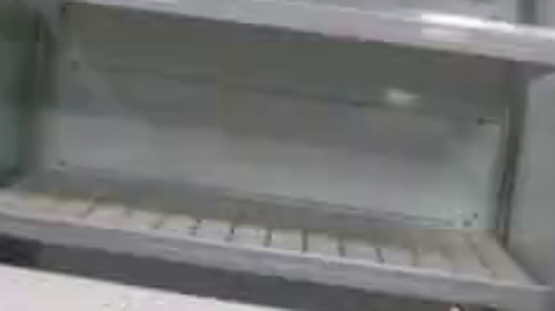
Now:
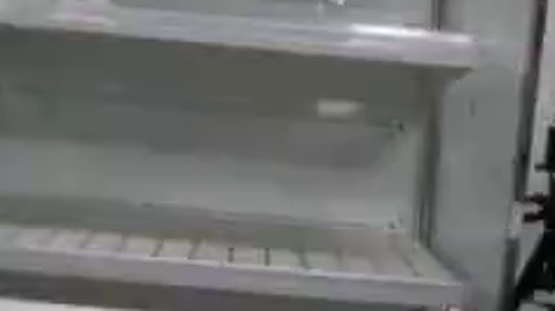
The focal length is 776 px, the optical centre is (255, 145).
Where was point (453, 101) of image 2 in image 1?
[539, 98]
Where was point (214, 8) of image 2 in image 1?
out of view
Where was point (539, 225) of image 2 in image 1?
out of view
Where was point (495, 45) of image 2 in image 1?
out of view
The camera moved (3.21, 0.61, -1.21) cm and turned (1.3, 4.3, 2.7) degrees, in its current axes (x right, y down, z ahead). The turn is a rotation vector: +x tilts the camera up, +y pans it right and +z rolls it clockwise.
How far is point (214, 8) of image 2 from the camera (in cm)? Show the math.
In image 1: out of view, so can't triangulate
Depth ≈ 151.9 cm
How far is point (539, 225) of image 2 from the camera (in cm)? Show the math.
In image 1: out of view, so can't triangulate
Depth ≈ 145.7 cm
